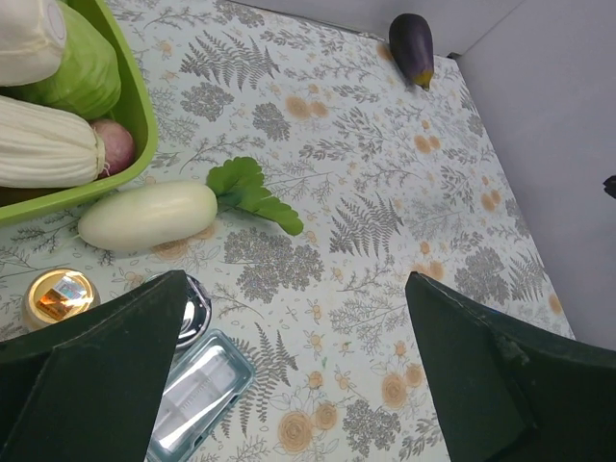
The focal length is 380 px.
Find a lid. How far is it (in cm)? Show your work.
Position in the image: (197, 313)
Opposite edges: (192, 344), (201, 283)
Size in the image = sqrt((201 - 192)**2 + (344 - 283)**2) = 62 px
Actual size ~ 5.9 cm
Depth = focal length * actual size / size in the image = 380 * 5.9 / 62 = 36.2 cm
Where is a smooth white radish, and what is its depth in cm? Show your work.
Position in the image: (144, 217)
Opposite edges: (80, 234), (215, 197)
Size in the image = sqrt((215 - 80)**2 + (234 - 197)**2) = 140 px
Actual size ~ 12.8 cm
Depth = focal length * actual size / size in the image = 380 * 12.8 / 140 = 34.7 cm
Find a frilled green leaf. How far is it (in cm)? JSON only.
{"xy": [236, 182], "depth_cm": 44.5}
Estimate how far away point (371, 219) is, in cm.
55.4
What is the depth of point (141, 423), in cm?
10.8
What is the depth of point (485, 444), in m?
0.088
